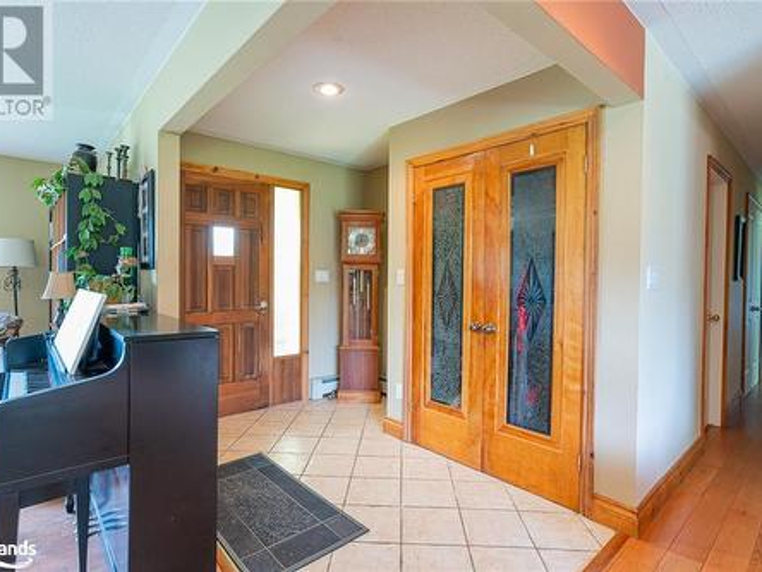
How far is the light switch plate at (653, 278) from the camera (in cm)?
211.1
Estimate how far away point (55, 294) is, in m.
2.318
